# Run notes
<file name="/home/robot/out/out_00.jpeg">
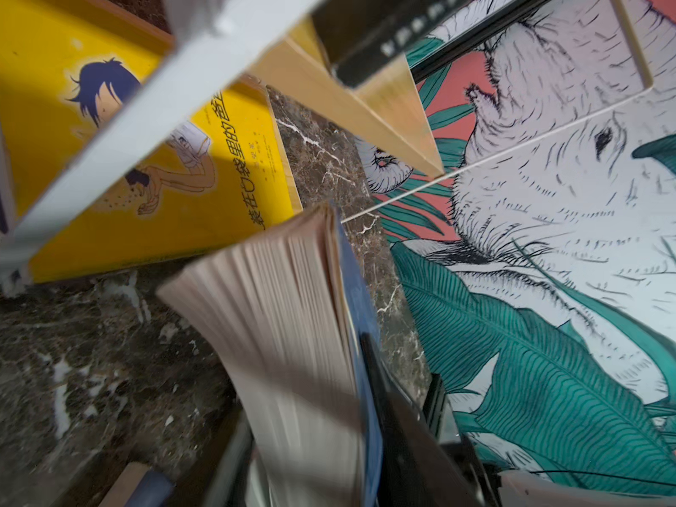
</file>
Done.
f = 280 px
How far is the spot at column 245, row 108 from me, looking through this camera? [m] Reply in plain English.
Looking through the camera, the spot at column 245, row 108 is about 0.265 m away.
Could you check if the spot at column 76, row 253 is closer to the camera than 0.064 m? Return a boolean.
false
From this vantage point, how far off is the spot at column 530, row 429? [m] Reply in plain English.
In this image, the depth of the spot at column 530, row 429 is roughly 0.740 m.
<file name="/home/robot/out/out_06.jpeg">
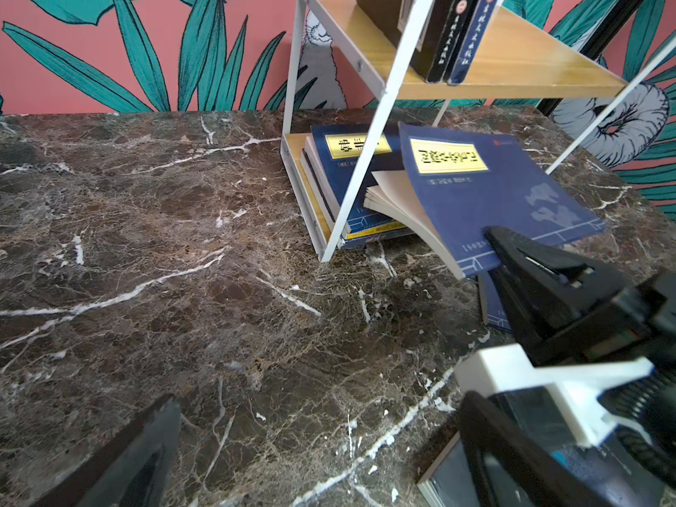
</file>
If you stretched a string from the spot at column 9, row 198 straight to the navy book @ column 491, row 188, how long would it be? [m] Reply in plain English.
The navy book @ column 491, row 188 lies at a distance from the spot at column 9, row 198 of about 0.520 m.
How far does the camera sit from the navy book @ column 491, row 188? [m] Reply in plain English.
The distance between the camera and the navy book @ column 491, row 188 comes out to 0.266 m.
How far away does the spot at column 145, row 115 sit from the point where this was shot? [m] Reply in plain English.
By my estimate, the spot at column 145, row 115 is 0.426 m from the camera.
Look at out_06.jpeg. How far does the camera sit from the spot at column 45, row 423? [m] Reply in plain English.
The image puts the spot at column 45, row 423 at a depth of 0.211 m.
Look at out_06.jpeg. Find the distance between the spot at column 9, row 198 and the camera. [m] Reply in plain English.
The distance from the camera to the spot at column 9, row 198 is 0.301 m.
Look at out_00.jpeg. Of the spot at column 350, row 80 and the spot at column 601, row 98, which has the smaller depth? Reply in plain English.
The nearer to the camera, of the spot at column 350, row 80 and the spot at column 601, row 98, is the spot at column 350, row 80.
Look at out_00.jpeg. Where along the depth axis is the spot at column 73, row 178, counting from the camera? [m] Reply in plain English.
By my estimate, the spot at column 73, row 178 is 0.066 m from the camera.
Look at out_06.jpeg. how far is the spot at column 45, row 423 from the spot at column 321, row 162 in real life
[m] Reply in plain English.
From the spot at column 321, row 162 to the spot at column 45, row 423 it is 0.329 m.
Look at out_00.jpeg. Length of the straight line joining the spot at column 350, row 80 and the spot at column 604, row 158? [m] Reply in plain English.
From the spot at column 350, row 80 to the spot at column 604, row 158 it is 0.776 m.
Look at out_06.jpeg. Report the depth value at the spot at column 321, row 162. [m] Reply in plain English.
The spot at column 321, row 162 lies at roughly 0.327 m from the camera.
